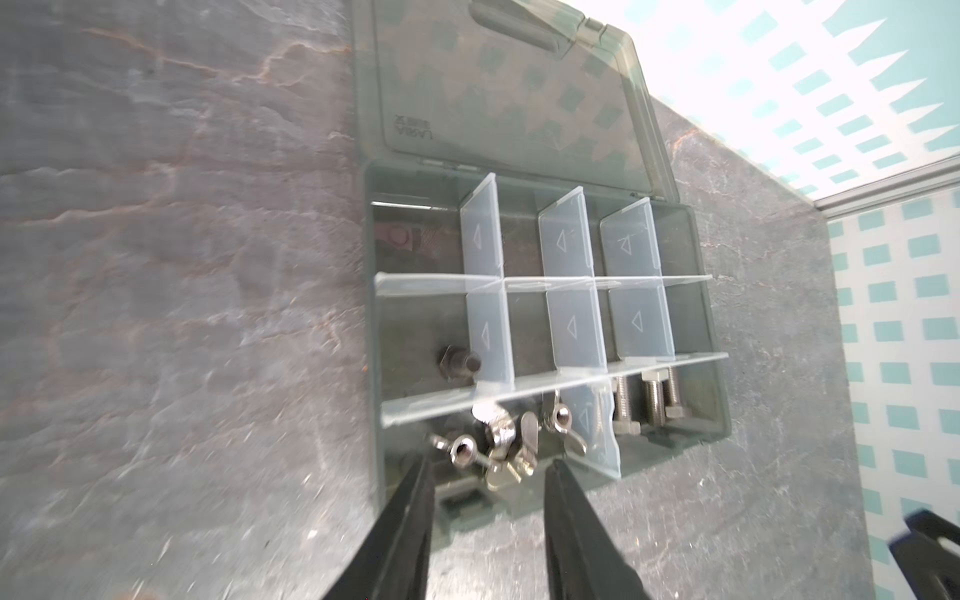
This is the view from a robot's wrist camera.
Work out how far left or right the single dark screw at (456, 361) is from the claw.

1.7 cm left

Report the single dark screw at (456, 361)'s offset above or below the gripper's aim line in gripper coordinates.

5.1 cm down

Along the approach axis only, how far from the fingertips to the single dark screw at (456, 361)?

11.7 cm

